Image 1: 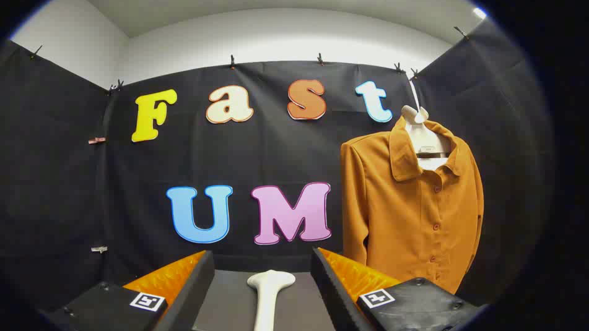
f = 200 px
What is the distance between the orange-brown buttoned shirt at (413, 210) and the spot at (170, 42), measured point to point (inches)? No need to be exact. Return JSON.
{"value_in": 68}
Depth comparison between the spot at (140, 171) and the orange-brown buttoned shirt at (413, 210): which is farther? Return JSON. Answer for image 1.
{"value": "spot at (140, 171)"}
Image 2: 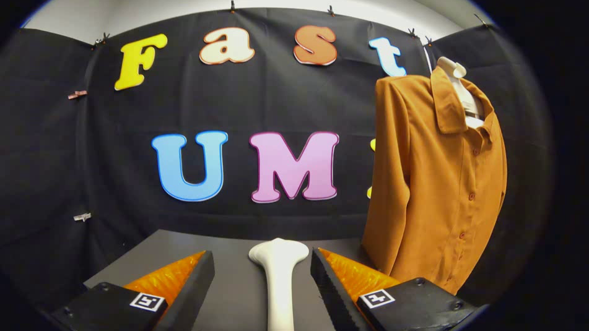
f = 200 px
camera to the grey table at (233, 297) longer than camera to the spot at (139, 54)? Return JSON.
{"value": false}
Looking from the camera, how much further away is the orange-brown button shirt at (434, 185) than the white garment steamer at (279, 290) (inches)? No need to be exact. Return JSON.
{"value_in": 2}
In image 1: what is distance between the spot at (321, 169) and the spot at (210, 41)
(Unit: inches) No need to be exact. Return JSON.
{"value_in": 47}
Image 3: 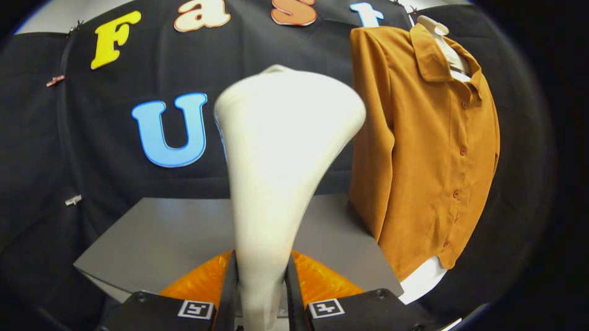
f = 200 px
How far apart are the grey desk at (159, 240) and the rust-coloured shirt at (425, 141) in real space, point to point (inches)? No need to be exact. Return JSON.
{"value_in": 20}
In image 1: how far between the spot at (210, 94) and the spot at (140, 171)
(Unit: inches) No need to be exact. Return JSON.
{"value_in": 24}
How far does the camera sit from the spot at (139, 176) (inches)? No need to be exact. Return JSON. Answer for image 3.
{"value_in": 28}
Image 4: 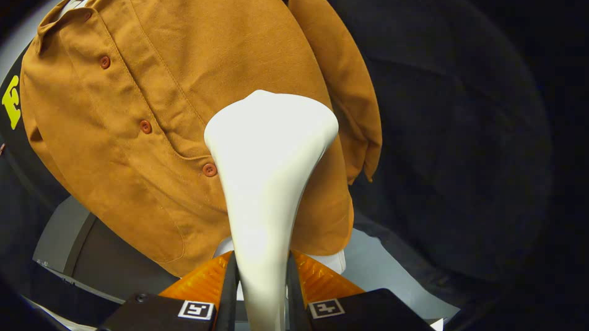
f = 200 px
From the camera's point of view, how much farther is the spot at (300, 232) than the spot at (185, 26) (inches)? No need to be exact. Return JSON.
{"value_in": 5}
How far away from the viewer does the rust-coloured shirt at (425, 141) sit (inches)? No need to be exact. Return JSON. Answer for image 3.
{"value_in": 11}
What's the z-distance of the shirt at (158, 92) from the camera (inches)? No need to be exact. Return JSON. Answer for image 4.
{"value_in": 6}
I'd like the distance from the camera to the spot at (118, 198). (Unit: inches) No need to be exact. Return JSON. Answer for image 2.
{"value_in": 27}
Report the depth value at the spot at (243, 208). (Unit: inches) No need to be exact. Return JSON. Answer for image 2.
{"value_in": 32}
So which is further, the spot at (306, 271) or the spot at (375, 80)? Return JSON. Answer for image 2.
{"value": "spot at (375, 80)"}
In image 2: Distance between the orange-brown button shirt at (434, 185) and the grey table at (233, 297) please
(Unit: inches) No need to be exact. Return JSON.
{"value_in": 16}
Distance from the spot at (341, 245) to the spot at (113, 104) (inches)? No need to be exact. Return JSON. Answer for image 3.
{"value_in": 39}
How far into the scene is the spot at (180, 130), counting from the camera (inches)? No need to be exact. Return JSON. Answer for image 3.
{"value_in": 28}
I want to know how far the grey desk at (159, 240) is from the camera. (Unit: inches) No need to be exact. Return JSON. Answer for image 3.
{"value_in": 12}
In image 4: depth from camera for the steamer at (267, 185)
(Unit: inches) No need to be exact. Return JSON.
{"value_in": 5}
